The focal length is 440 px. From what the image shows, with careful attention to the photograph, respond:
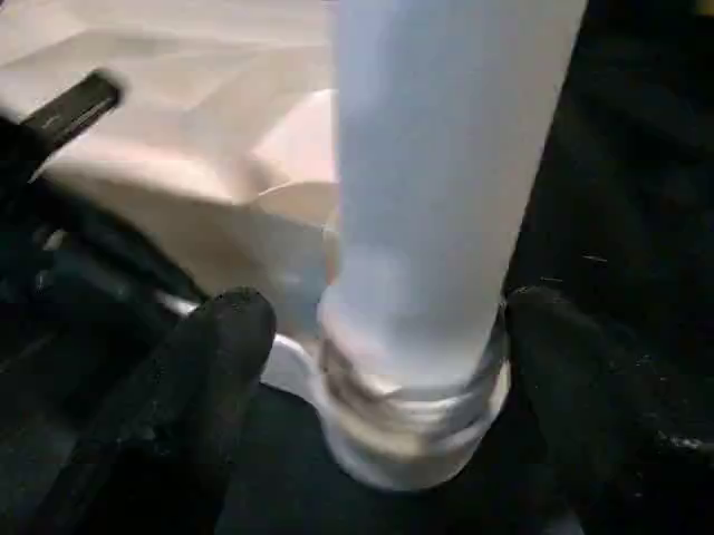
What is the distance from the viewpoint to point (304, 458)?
7.03 inches

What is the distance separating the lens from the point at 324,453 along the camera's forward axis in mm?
180

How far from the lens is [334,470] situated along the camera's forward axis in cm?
17.5

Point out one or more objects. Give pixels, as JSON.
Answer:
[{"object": "socket", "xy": [413, 424]}]
